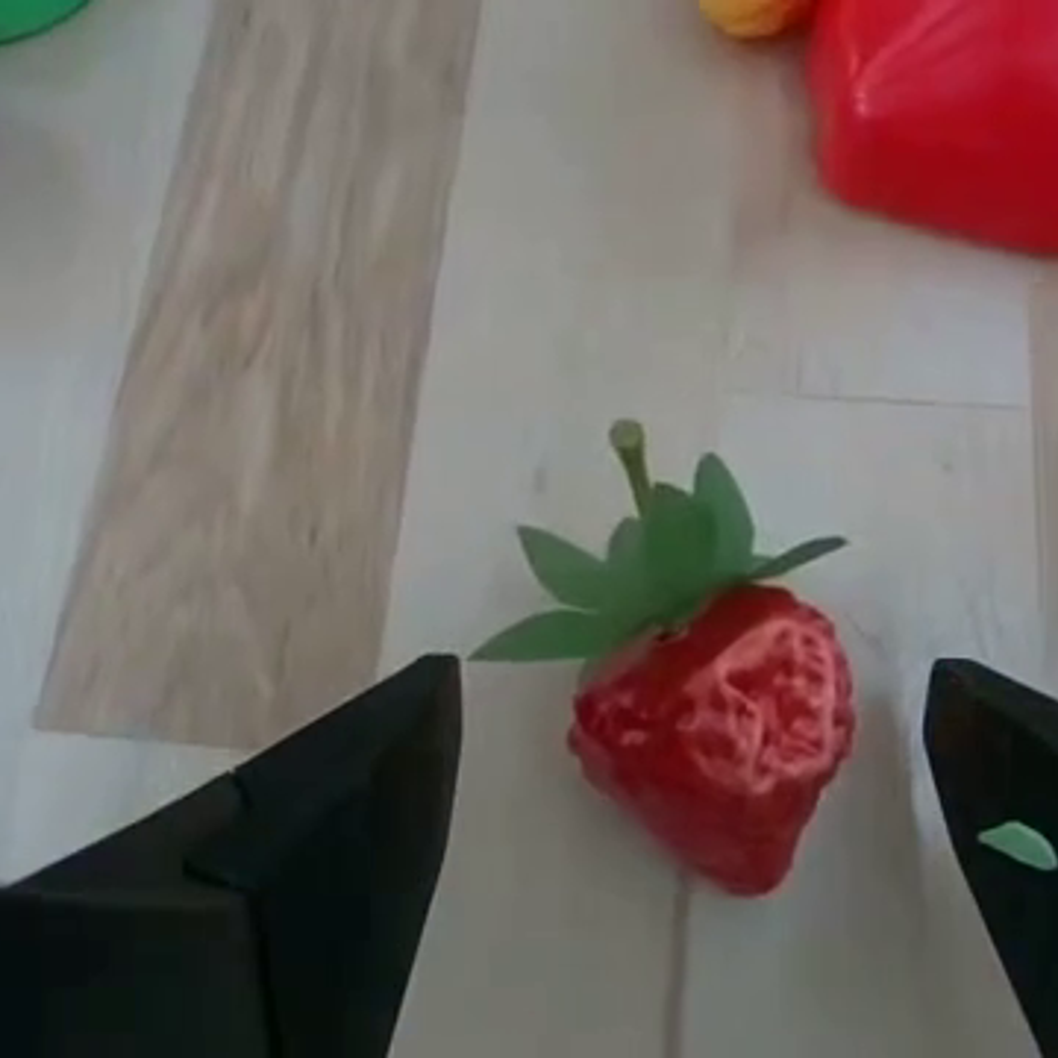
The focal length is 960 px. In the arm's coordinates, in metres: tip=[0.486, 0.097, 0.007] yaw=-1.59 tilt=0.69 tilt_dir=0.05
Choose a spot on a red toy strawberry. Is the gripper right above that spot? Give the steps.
Red toy strawberry: pixel (712, 709)
Spot straight below the gripper: (698, 692)
Error right in the picture ≈ 0.001 m
Error up in the picture ≈ -0.004 m
Picture right, in the arm's axes = (cos(yaw), sin(yaw)) = (cos(-1.59), sin(-1.59)) = (-0.019, -1.000)
Picture up, in the arm's axes = (-sin(yaw), cos(yaw)) = (1.000, -0.019)
Move = error right × picture right + error up × picture up = 0.001 × (-0.019, -1.000) + (-0.004) × (1.000, -0.019) = (-0.004, -0.001) m
Target = tip + move = (0.486, 0.097) + (-0.004, -0.001) = (0.482, 0.096) m
Length of the move = √((-0.004)² + (-0.001)²) = 0.004 m
Lined up (within 0.02 m)? 0.004 < 0.02, so yes
